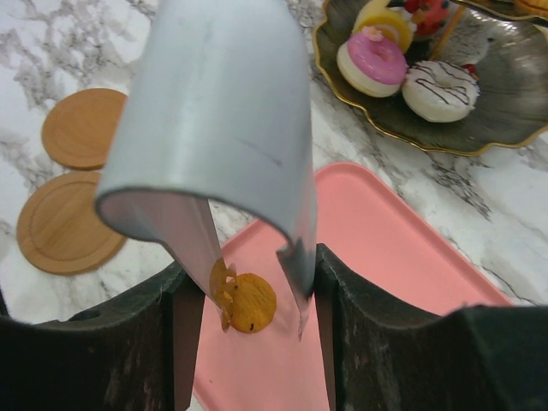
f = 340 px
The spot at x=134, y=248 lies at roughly 10.8 inches from the camera.
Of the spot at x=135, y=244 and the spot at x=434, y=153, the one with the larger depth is the spot at x=434, y=153.
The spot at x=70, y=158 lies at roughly 11.7 inches from the camera.
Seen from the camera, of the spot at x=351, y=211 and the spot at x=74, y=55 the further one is the spot at x=74, y=55.
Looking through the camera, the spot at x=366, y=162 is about 12.5 inches away.
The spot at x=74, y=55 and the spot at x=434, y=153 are 15.2 inches apart.
